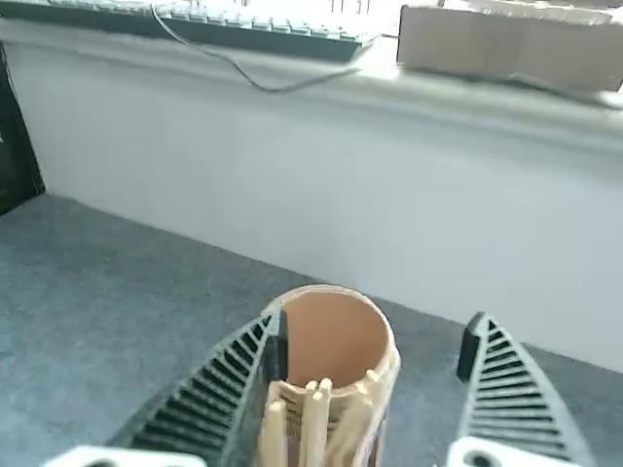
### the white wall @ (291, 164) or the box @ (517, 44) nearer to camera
box

